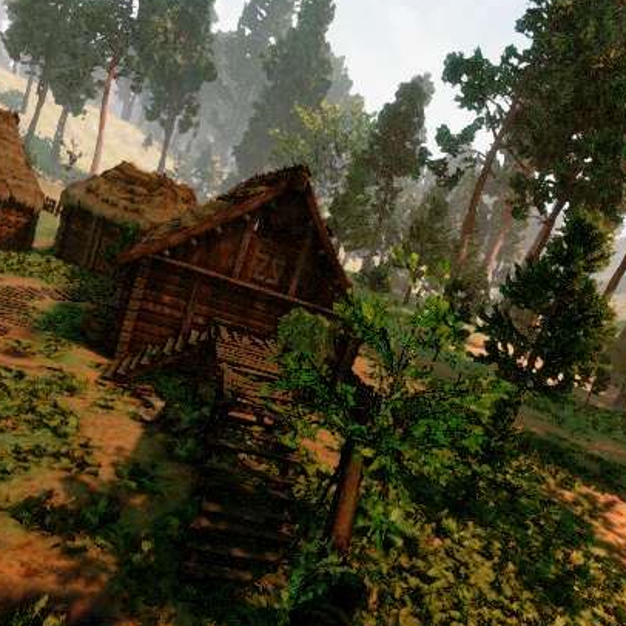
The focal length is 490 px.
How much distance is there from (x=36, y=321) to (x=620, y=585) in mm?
19533

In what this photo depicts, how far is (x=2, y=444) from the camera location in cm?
985

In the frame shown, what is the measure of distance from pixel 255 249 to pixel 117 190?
1579cm

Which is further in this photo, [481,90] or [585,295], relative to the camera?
[481,90]

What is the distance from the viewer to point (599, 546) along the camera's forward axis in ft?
40.3

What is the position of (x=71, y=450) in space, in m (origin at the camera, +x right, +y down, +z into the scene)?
(-4.79, 2.82, 10.12)

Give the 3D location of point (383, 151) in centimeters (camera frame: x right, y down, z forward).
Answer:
(844, -1842, 5857)

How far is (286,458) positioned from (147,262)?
9.64 m

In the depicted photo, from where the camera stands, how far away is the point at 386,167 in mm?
61890

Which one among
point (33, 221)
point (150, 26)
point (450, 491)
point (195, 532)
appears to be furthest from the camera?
point (150, 26)

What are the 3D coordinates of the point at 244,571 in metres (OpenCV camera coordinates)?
(-1.10, 4.27, 7.89)

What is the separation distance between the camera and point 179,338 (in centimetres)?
1621

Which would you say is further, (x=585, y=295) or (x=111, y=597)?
(x=585, y=295)

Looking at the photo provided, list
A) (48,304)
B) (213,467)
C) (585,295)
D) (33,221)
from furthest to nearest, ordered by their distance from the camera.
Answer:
(33,221)
(48,304)
(585,295)
(213,467)

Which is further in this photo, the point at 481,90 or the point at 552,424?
the point at 481,90

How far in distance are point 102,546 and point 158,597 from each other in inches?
55.1

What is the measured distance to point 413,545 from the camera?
9587 mm

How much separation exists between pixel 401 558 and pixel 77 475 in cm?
643

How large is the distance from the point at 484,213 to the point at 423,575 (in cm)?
7626

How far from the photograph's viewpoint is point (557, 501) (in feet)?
45.7

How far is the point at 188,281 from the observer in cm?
1706

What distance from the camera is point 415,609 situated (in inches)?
314

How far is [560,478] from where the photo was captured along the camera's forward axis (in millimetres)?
15363
